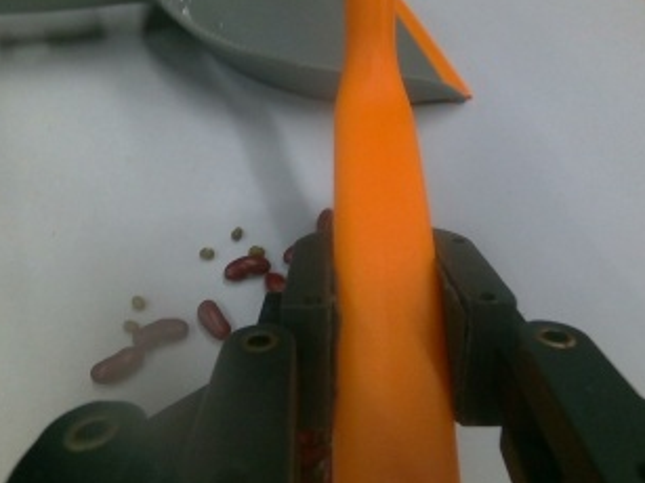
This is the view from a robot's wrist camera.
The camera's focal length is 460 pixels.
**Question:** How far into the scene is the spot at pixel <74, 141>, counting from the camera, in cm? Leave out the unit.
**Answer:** 20.1

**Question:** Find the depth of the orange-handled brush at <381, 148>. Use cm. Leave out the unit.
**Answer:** 9.2

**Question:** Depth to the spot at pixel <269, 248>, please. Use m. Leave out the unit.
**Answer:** 0.182

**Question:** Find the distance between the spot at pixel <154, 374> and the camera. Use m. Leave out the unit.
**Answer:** 0.151

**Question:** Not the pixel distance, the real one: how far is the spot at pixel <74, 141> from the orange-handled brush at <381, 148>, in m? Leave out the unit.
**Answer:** 0.164

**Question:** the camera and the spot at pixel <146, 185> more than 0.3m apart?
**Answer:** No.

